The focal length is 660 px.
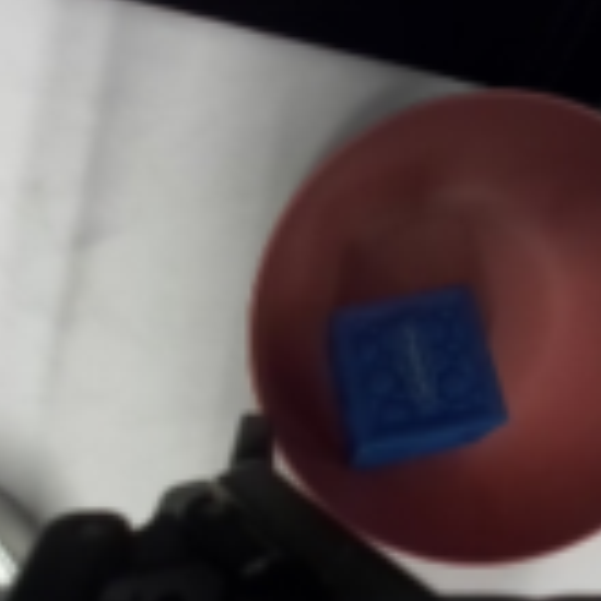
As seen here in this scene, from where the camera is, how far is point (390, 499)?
0.26 m

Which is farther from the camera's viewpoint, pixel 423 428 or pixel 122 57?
pixel 122 57

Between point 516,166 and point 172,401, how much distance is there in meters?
0.18

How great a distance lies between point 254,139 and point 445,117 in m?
0.09

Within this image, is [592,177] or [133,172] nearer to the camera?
[592,177]

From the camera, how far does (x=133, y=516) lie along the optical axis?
0.30 meters

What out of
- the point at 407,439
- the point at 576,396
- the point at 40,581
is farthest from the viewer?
the point at 576,396

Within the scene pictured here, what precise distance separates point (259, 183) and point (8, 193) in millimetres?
109

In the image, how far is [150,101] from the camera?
293mm

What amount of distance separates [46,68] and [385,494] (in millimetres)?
230

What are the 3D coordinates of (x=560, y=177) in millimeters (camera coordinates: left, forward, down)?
(-106, 270, -50)

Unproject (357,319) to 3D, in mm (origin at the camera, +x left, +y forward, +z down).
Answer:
(-23, 266, 8)

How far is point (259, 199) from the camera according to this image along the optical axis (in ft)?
0.97

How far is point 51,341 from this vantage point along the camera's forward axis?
0.30 metres

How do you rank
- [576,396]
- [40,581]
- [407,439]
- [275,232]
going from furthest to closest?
[576,396] → [407,439] → [275,232] → [40,581]

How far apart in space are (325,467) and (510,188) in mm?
142

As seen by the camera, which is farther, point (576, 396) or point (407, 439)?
point (576, 396)

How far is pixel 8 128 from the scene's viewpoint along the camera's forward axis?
0.29 metres

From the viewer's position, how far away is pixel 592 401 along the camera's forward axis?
0.28 metres

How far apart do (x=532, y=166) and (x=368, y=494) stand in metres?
0.15

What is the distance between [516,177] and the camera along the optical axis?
27.8 cm

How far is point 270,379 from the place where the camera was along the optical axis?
0.820 ft

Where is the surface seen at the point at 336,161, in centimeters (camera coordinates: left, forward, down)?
(-1.3, 23.7, -4.9)
